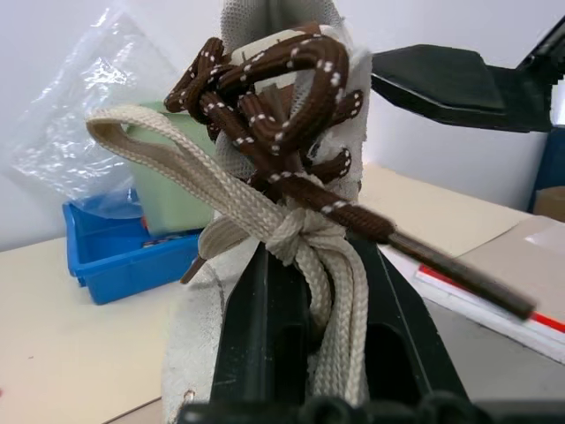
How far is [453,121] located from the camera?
0.126m

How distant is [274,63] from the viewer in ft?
0.219

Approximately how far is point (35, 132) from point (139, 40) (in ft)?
0.691

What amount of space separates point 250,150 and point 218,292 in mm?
52

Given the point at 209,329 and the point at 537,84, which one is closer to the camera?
the point at 209,329

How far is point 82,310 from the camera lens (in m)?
0.393

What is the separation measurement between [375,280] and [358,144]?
0.029 m

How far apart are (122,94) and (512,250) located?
2.076ft

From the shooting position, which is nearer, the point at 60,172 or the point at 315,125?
the point at 315,125

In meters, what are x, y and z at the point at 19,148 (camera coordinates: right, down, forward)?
(-0.377, -0.091, 0.496)

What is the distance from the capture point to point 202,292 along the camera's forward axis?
0.105 m

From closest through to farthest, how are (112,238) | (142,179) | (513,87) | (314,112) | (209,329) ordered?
(314,112)
(209,329)
(513,87)
(142,179)
(112,238)

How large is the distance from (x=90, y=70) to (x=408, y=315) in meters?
0.599

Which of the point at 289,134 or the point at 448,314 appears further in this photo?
the point at 448,314

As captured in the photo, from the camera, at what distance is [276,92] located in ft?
0.234

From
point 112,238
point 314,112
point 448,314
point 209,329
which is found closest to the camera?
point 314,112

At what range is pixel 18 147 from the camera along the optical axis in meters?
0.496

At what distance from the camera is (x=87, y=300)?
0.409m

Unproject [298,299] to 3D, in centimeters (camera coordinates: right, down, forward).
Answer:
(0.3, 1.5, 6.1)

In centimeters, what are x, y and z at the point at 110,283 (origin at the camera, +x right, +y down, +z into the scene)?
(-19.5, 8.3, 39.6)

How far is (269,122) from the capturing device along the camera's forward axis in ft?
0.217

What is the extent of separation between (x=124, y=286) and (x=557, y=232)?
639 mm

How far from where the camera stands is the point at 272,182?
0.220 feet
